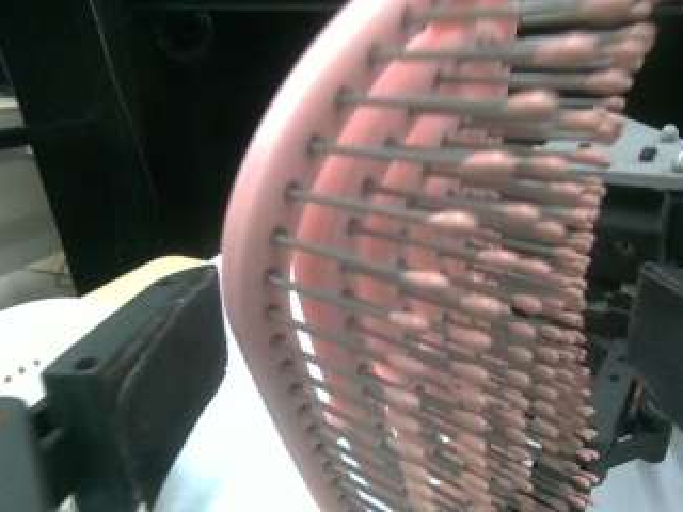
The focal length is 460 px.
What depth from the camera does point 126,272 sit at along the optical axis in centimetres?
147.2

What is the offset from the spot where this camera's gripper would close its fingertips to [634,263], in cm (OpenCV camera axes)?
(8.4, -0.5, 4.2)

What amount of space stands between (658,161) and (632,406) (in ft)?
0.26

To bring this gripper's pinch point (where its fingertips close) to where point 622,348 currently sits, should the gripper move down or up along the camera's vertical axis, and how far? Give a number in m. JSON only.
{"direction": "down", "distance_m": 0.025}

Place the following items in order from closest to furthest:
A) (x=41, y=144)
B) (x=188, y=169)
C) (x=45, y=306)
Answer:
(x=45, y=306) → (x=41, y=144) → (x=188, y=169)

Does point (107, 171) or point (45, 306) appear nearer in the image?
point (45, 306)

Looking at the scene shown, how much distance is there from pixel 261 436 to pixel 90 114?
1.24 m

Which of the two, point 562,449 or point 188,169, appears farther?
point 188,169

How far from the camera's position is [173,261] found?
2.078 ft

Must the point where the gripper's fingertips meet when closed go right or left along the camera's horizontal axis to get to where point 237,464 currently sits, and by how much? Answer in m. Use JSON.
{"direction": "left", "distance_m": 0.084}

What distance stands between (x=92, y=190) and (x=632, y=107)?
53.36 inches

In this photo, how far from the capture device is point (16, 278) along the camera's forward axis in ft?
5.20

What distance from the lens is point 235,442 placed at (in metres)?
0.32

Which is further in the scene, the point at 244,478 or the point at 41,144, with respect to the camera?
the point at 41,144

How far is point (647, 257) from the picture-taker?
150 millimetres

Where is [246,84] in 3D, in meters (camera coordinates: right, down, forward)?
(-0.268, -0.490, 1.346)

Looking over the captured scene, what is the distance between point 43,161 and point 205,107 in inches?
17.89

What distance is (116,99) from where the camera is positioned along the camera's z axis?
1.29m

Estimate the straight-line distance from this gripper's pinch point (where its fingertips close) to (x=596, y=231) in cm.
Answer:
8.4

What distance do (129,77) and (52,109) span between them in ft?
0.72

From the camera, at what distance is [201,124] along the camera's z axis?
1458 mm

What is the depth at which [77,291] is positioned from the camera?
53.48 inches

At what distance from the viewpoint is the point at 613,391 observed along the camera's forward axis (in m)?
0.14

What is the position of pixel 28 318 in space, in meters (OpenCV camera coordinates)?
(-0.181, 0.037, 0.284)

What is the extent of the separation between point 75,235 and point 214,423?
1.17 m

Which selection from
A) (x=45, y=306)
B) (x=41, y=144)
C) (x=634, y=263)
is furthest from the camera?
(x=41, y=144)

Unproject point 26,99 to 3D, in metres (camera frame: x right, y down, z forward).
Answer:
(-0.724, -0.362, 1.129)
